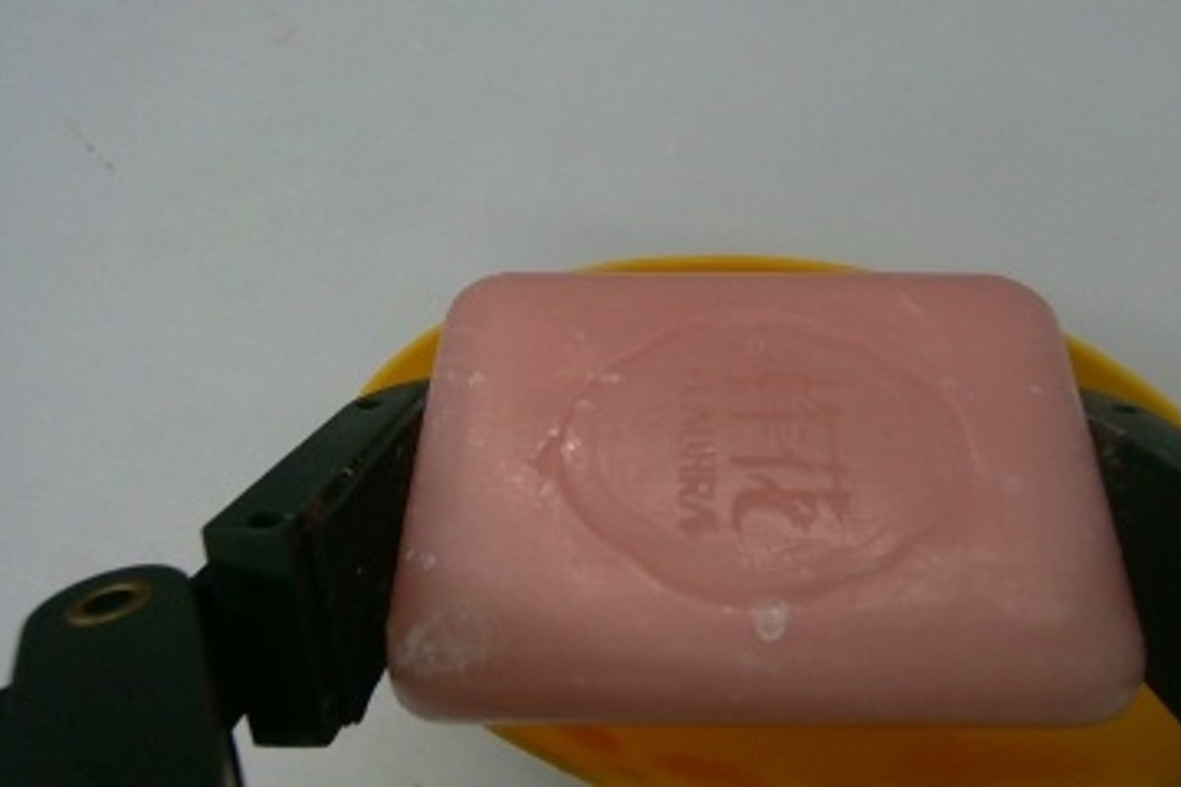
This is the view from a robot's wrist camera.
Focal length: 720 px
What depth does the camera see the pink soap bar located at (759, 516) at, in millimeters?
I'd estimate 72 millimeters.
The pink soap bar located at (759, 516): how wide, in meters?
The pink soap bar located at (759, 516): about 0.049 meters.
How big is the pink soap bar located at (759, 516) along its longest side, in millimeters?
Roughly 73 millimeters at its longest.
